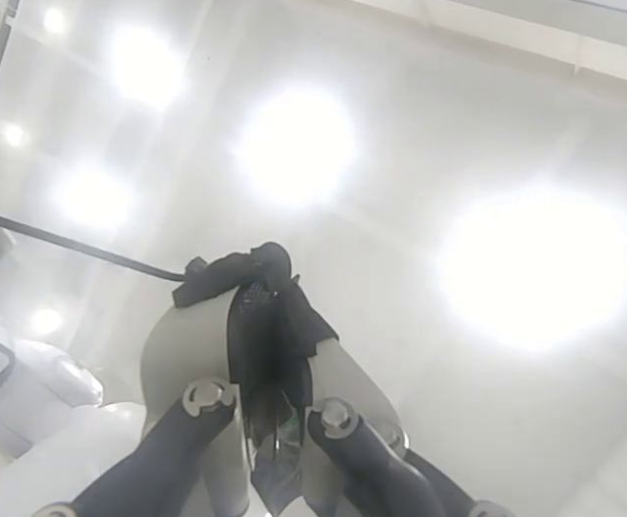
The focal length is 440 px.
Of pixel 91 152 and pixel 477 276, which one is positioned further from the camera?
pixel 91 152

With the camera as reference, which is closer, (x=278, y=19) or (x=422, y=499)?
(x=422, y=499)

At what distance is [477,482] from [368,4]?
2626 mm

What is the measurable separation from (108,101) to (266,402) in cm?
413.7

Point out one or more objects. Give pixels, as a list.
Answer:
- strap (98, 252)

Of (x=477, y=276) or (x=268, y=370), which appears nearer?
(x=268, y=370)

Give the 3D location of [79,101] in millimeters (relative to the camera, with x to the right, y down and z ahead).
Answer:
(-2070, -1340, 3885)

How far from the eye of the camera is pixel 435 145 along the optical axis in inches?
101.00

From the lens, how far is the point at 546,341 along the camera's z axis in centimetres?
222.9

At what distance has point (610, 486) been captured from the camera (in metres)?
1.946

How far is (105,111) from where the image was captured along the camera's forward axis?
12.055 feet

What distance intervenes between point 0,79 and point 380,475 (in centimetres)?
579.9

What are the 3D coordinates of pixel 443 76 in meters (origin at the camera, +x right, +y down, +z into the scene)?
(0.683, -0.955, 2.574)

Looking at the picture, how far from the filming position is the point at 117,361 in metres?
3.395

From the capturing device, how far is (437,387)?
2410 mm

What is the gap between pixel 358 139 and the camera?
272.9 cm

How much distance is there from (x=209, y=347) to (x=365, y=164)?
2.674m

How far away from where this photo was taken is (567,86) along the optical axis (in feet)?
7.524
